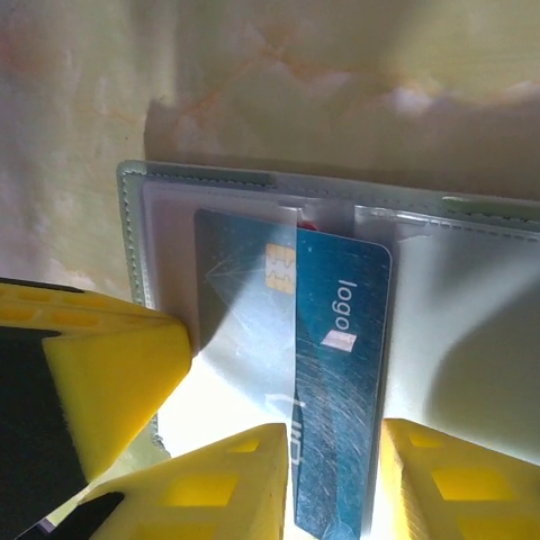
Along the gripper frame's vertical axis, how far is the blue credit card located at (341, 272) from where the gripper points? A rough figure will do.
up 3 cm
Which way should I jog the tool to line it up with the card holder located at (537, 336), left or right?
right
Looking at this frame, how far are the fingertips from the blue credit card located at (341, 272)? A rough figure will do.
4 cm
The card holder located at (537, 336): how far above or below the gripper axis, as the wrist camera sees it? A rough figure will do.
up 3 cm
